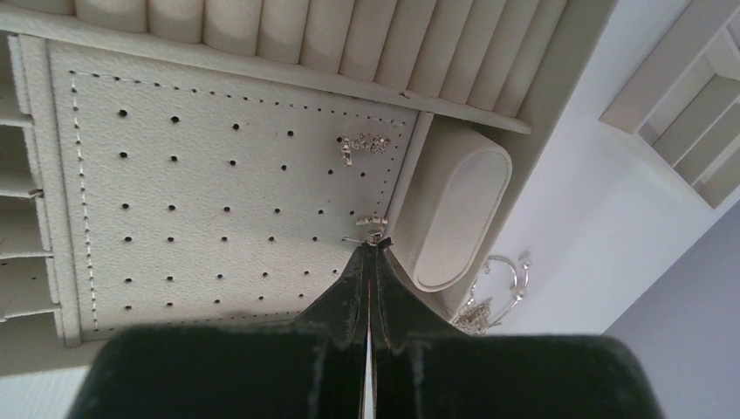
Question: Tell me by how much the surface at (x=690, y=334) is farther from the camera than the surface at (x=148, y=220). Answer in a sentence.
Answer: It's 39.5cm deeper.

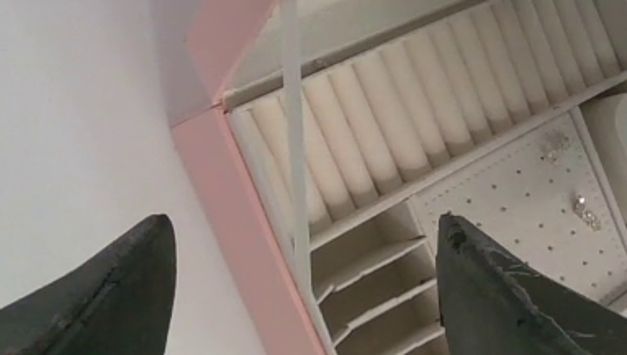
Question: Tell me by how much the surface at (x=527, y=166) is farther from the camera than the surface at (x=154, y=324). Answer in a sentence.
Answer: It's 21.0cm deeper.

